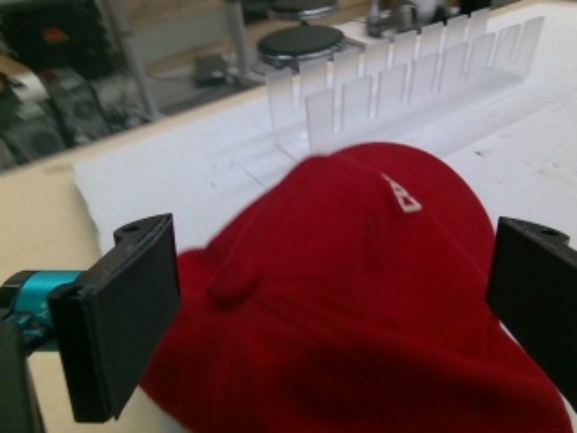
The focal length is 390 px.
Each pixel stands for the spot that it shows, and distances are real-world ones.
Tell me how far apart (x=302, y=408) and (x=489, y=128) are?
327 mm

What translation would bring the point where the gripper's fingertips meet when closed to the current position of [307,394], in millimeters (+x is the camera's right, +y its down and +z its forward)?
(-4, 59, 32)

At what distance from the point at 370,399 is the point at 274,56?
4.348ft

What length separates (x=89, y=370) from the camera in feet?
0.195

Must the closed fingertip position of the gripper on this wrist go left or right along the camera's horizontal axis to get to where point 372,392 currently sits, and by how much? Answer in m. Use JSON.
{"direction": "right", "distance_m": 0.020}

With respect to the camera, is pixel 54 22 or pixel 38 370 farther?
pixel 54 22

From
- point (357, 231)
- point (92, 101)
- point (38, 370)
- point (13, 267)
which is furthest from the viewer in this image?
point (92, 101)

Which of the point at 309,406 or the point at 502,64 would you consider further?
the point at 502,64

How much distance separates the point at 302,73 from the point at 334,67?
35mm

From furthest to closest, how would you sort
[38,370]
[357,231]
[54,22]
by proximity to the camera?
1. [54,22]
2. [38,370]
3. [357,231]

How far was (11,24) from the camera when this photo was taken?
7.149 ft

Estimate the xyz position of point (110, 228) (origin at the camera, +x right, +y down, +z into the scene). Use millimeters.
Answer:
(-140, 9, 309)

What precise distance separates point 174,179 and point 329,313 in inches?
9.58

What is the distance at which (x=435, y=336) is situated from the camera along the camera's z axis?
16.4 cm

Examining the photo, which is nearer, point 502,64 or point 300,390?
point 300,390

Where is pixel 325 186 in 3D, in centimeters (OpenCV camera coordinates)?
(1.8, -1.4, 19.0)

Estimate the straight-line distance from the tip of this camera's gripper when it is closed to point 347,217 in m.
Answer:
0.069

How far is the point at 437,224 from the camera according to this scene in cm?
20.9

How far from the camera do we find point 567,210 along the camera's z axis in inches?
10.69

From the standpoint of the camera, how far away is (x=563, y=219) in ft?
0.872

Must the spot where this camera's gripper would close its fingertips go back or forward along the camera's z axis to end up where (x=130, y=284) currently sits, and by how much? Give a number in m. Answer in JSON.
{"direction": "back", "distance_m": 0.044}

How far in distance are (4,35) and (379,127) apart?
2644 millimetres

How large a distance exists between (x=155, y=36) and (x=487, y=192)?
1.727 m

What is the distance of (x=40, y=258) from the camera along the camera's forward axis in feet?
1.003

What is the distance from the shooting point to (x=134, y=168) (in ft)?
1.230

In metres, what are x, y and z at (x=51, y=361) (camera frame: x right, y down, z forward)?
(-0.142, 0.087, 0.235)

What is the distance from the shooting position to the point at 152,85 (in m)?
2.321
